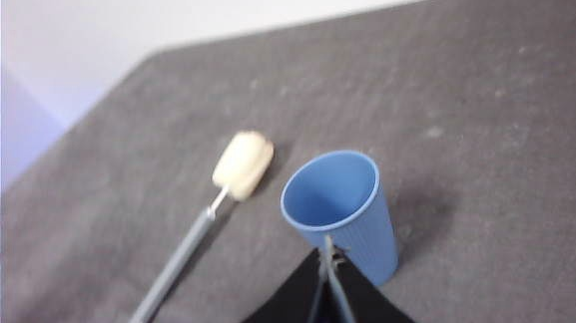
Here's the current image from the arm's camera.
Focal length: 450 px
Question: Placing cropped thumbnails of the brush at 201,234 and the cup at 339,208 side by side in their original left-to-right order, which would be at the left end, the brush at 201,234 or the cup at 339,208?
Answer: the brush

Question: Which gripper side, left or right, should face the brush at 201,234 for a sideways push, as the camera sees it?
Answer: left

